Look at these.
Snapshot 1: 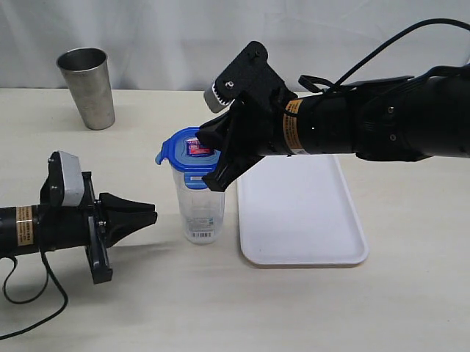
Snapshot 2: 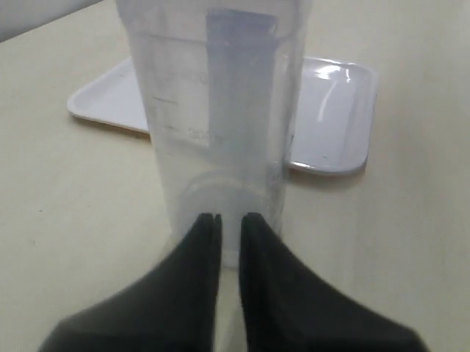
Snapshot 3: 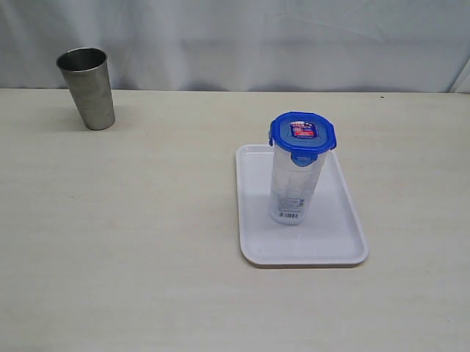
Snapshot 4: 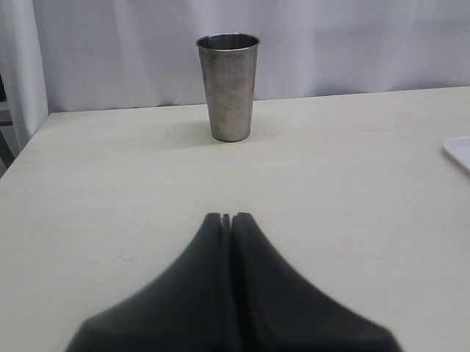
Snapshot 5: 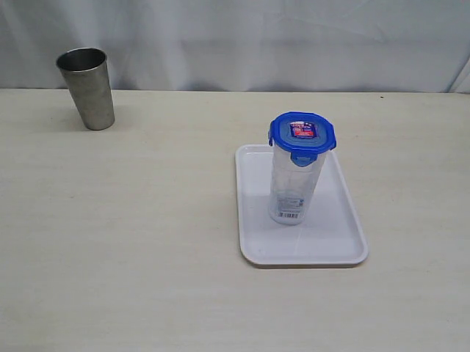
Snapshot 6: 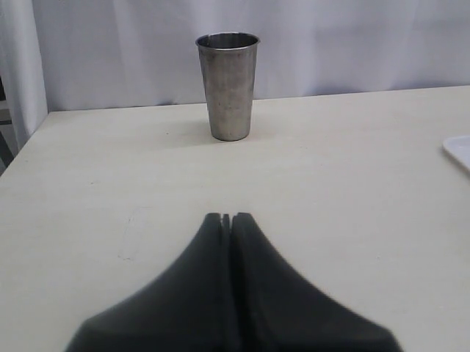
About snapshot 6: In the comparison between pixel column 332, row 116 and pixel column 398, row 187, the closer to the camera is pixel column 398, row 187.
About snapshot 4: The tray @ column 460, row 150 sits 504 millimeters from the camera.
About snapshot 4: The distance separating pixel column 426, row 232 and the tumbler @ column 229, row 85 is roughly 294 millimeters.
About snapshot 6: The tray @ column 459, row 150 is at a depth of 502 millimeters.
